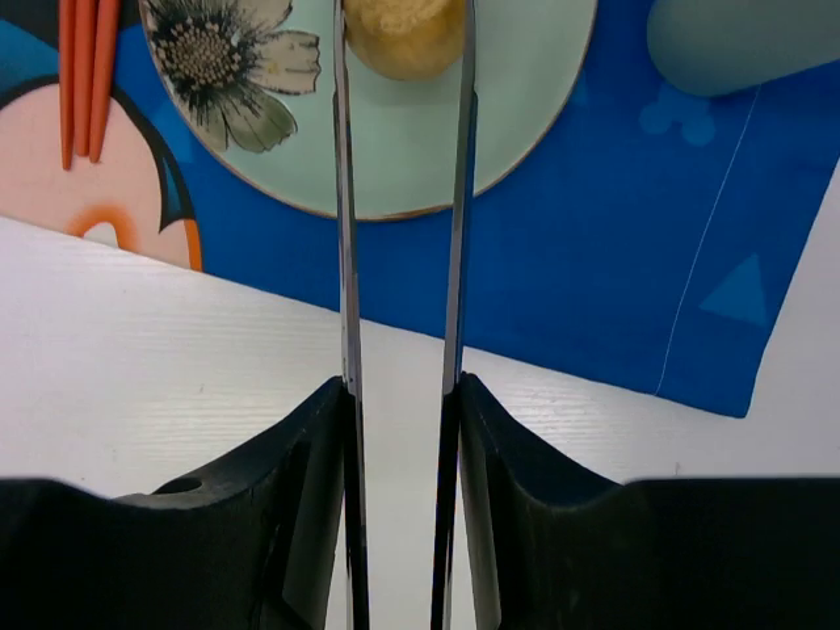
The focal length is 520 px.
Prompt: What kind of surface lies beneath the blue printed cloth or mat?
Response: A white, flat tabletop-like surface

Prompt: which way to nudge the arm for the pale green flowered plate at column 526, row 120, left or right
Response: right

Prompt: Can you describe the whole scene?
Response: A gripper with black mounts and two long, thin metal fingers reaches over a pale green plate with a flower design, where a rounded golden-yellow item sits between the fingertips. The plate rests on a blue cloth or mat with a cartoon-like print, laid on a white surface. Thin orange-red sticks lie at the upper left, and a smooth pale grey-green object is at the upper right.

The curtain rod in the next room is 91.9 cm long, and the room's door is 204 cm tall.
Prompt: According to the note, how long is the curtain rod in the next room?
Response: The curtain rod is 91.9 cm long.

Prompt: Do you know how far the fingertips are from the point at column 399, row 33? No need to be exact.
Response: 131 mm

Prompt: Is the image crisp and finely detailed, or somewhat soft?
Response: Somewhat soft

